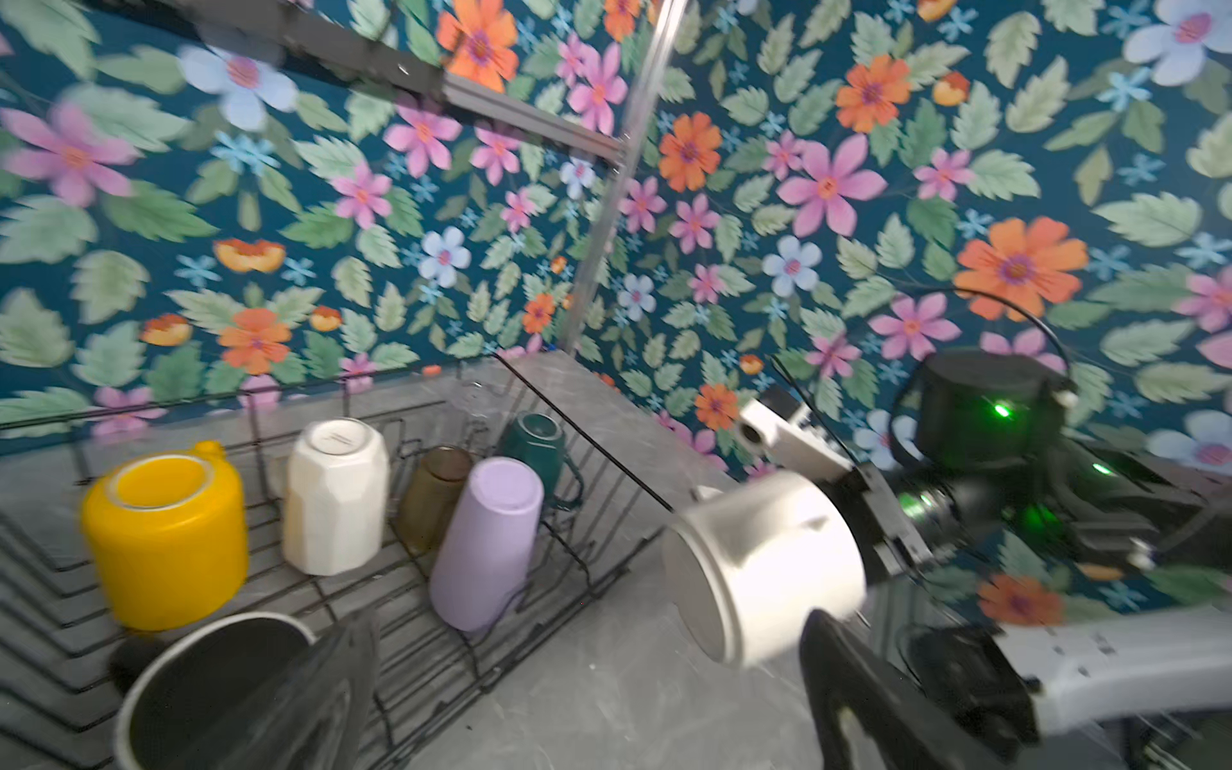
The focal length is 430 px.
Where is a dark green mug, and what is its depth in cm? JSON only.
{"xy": [532, 439], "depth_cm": 43.7}
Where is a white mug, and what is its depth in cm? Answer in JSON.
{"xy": [763, 563], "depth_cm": 21.2}
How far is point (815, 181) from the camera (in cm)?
67.1
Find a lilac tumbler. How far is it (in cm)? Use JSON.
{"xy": [489, 538], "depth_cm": 33.5}
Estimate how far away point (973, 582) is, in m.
0.644
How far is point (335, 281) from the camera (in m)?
0.571
